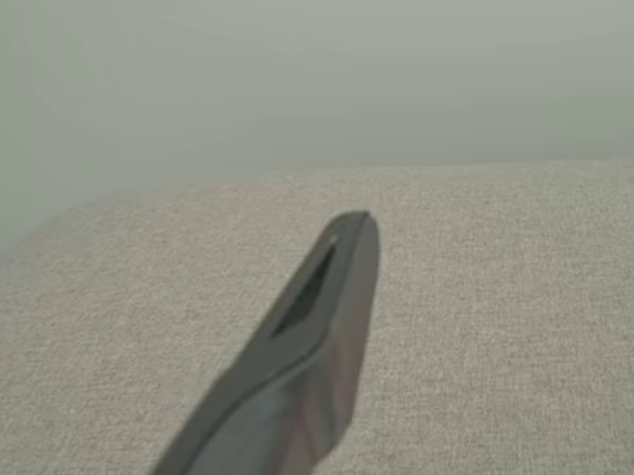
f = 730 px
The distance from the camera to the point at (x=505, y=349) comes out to 31.1cm.
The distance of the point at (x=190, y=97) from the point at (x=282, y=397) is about 77.0cm.
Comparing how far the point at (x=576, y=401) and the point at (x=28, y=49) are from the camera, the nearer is the point at (x=576, y=401).
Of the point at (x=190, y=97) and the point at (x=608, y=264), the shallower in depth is the point at (x=608, y=264).
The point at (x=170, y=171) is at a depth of 87.8cm.
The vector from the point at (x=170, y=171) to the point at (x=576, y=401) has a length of 66.6cm.
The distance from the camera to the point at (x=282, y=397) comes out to 7.9cm.
